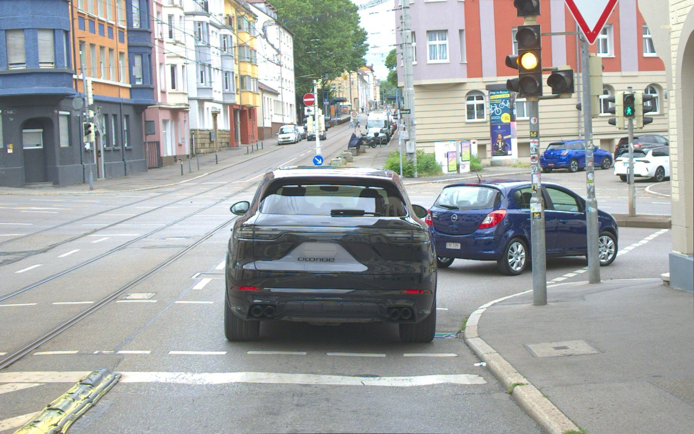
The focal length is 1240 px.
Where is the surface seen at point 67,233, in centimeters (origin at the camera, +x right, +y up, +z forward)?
(-652, -49, 2913)

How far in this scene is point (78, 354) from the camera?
1093 centimetres

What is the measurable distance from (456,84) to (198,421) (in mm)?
60532

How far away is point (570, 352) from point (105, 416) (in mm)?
4310

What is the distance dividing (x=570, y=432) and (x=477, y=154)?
168ft

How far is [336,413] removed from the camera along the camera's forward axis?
8338 millimetres

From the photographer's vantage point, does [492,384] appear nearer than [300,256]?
Yes

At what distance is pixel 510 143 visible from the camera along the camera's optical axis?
63.7 meters

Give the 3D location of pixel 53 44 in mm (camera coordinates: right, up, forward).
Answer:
(-13039, 7470, 55415)

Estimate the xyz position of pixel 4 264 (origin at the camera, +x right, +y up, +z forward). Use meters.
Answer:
(-5.93, -0.90, 21.58)

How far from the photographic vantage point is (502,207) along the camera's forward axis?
63.2ft

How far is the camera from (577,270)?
2045 cm

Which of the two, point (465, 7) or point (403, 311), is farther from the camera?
point (465, 7)

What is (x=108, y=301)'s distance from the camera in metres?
15.2

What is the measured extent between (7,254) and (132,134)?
1845 inches

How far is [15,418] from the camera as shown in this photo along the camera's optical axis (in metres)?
8.13

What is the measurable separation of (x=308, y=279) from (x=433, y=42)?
5780 centimetres

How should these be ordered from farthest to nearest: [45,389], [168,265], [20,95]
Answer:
[20,95] → [168,265] → [45,389]

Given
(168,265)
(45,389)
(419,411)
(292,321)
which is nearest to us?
(419,411)

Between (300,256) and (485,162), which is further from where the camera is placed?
(485,162)

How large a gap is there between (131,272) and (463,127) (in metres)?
50.2

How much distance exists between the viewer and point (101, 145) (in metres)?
55.9

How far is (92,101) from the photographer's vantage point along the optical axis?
185 ft
